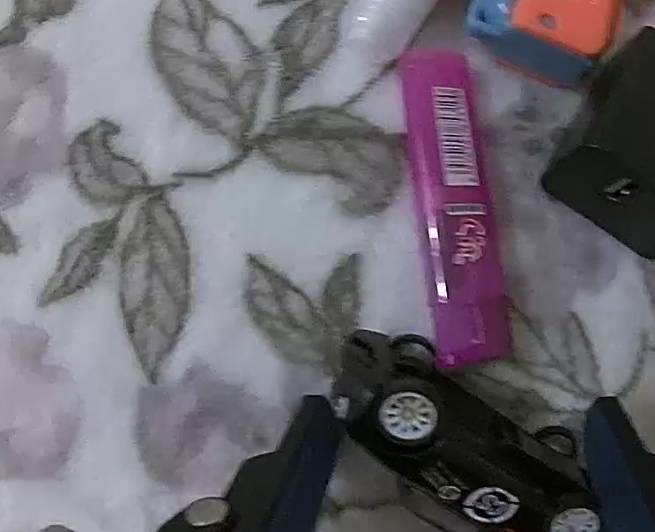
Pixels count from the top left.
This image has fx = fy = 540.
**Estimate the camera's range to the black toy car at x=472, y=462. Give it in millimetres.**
The black toy car at x=472, y=462 sits about 96 mm away.

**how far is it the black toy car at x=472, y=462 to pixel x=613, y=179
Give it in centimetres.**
The distance is about 7.3 cm.

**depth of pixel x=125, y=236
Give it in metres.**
It's roughly 0.130 m from the lens.

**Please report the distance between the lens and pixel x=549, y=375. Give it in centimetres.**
Depth: 12.8 cm.

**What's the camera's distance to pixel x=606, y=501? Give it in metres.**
That's 0.088 m.

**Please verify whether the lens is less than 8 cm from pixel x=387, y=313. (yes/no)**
no

